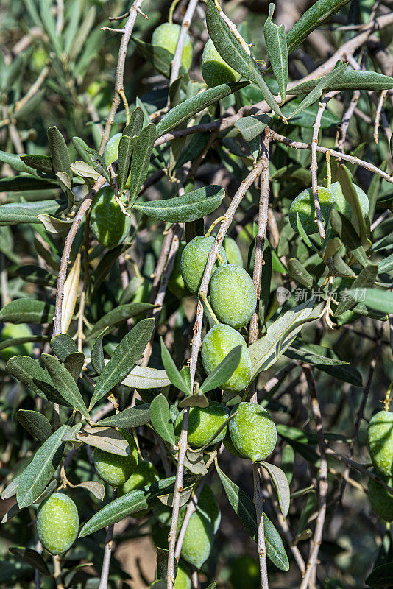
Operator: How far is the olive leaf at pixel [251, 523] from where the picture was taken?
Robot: 29.0 cm.
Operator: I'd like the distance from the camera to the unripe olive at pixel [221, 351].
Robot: 26.3 cm.
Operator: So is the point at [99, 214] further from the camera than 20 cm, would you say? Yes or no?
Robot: Yes.
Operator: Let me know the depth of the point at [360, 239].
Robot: 28.8 cm.
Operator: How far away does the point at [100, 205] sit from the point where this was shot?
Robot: 31.9 cm.
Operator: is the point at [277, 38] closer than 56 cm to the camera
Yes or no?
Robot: Yes.
